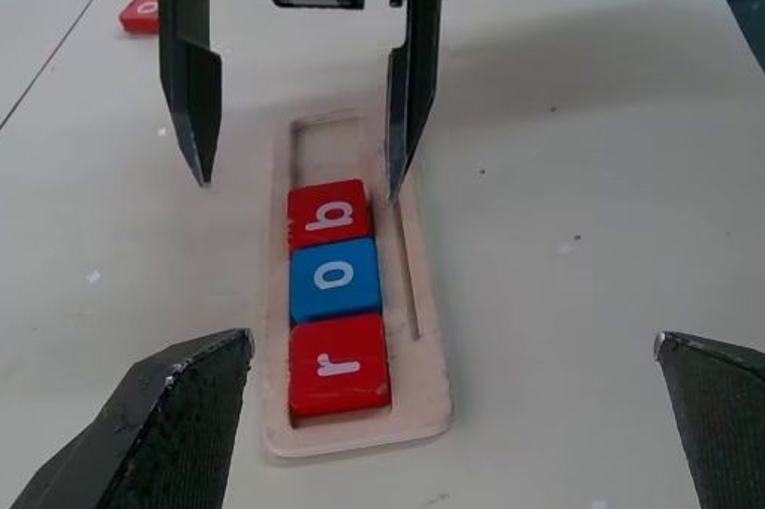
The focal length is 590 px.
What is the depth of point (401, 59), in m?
0.197
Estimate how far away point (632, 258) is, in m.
0.200
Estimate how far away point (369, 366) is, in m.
0.177
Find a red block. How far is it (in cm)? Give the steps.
Pixel: (339, 355)
Edges: (290, 370), (387, 360)
Apparent size = sqrt((387 - 290)**2 + (370 - 360)**2) = 98 px
Actual size ~ 3.0 cm
Depth = focal length * actual size / apparent size = 590 * 3.0 / 98 = 18.1 cm
